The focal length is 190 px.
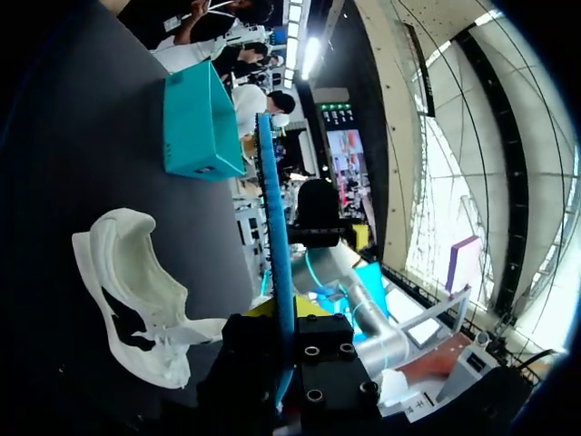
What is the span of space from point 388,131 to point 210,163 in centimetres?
587.8

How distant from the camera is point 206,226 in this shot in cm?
61.1

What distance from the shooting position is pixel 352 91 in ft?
17.96

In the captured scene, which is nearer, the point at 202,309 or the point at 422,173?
the point at 202,309

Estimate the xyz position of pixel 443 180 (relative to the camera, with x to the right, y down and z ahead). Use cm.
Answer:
(414.6, -112.9, 381.6)

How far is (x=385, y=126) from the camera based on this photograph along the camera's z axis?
15.724 ft

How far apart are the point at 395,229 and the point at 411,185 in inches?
58.07

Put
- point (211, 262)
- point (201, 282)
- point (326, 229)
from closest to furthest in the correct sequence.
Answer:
point (326, 229)
point (201, 282)
point (211, 262)

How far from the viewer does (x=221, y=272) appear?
658 millimetres

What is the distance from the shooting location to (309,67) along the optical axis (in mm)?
5563

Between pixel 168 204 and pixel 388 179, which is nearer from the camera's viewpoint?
pixel 168 204

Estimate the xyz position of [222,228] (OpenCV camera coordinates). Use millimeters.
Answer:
(-279, 25, 784)

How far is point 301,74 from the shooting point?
573.2 cm

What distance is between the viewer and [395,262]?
5488 mm

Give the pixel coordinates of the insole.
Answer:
[274, 228]

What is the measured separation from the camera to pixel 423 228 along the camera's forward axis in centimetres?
452.7

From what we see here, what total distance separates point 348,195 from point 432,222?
299.2 cm

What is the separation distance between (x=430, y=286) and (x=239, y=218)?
5.05 m
